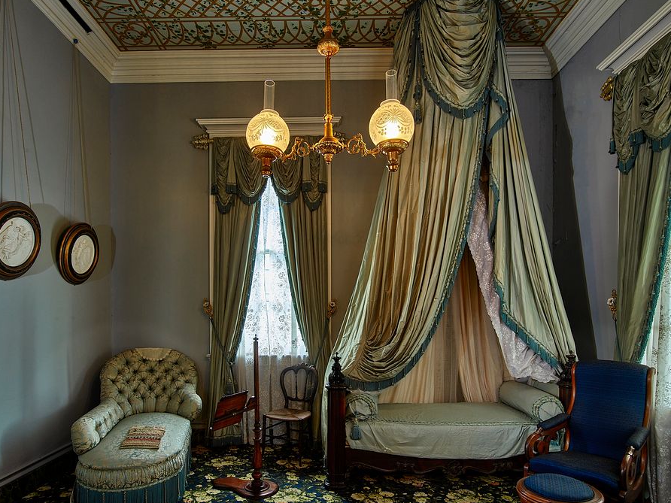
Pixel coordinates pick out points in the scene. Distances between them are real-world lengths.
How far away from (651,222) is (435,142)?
1.64 meters

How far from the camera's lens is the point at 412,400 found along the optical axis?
453cm

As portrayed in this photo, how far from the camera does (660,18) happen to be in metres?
3.32

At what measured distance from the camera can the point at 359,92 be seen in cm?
505

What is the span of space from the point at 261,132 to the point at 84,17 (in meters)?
2.76

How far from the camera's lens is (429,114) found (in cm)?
417

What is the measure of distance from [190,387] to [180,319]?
0.77 metres

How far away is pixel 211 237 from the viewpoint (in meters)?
4.91

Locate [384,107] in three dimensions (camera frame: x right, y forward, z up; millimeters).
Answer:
(263, 2722, 768)

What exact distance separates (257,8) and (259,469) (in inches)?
148

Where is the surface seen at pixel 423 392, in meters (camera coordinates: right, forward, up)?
(0.79, 4.54, -1.27)

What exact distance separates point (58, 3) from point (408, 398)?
173 inches

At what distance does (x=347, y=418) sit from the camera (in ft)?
12.7

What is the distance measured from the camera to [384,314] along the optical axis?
4100 millimetres

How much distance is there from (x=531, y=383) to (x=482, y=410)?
0.49 m

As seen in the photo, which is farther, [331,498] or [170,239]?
[170,239]

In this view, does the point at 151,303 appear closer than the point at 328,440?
No

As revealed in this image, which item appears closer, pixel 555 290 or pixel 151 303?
pixel 555 290

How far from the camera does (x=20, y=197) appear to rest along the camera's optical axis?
3606 mm

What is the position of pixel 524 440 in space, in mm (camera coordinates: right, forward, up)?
(1423, 3836, -1422)

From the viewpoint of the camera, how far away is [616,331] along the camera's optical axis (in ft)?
12.1
